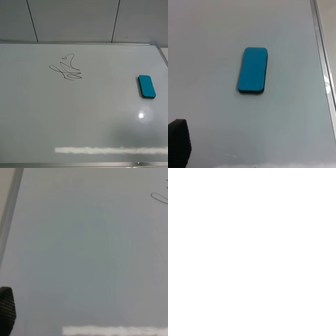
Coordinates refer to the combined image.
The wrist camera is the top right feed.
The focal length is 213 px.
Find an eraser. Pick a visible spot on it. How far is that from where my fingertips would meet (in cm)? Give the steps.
Where the fingertips would meet: at (278, 137), depth ≈ 12.0 cm
Eraser: at (252, 70), depth ≈ 42.8 cm
Forward = object depth - fingertip depth = 42.8 - 12.0 = 30.8 cm
Right of the fingertips ≈ -4.5 cm
Down from the fingertips ≈ -5.7 cm
Distance = √(forward² + right² + down²) = √(30.8² + (-4.5)² + (-5.7)²) = 31.6 cm
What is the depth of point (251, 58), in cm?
44.5
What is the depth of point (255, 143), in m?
0.372
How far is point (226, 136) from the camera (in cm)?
37.7
